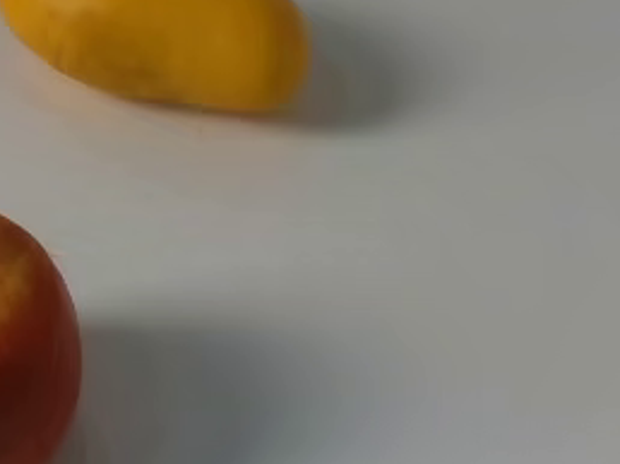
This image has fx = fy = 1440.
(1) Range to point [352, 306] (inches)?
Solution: 18.5 inches
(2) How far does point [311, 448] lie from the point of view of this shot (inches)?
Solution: 17.1 inches
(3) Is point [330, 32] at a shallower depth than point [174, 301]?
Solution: No
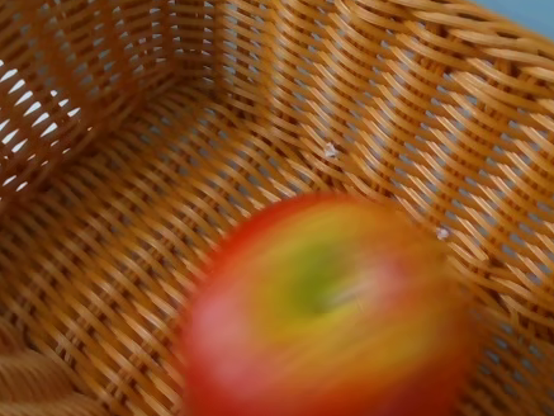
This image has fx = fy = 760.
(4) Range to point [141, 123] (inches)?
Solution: 13.1 inches
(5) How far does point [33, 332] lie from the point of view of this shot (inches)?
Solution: 11.1 inches
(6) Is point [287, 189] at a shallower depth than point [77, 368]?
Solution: No
